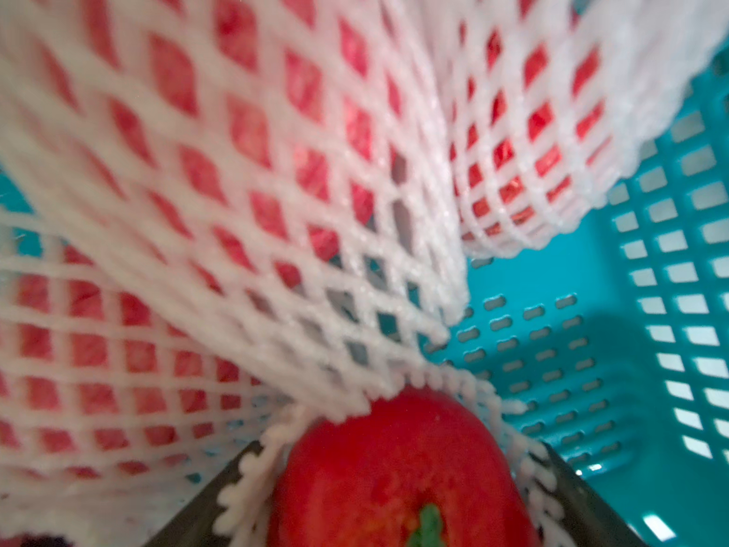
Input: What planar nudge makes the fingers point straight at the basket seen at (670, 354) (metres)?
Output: right by 0.106, then up by 0.008
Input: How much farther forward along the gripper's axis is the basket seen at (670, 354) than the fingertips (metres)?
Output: 0.034
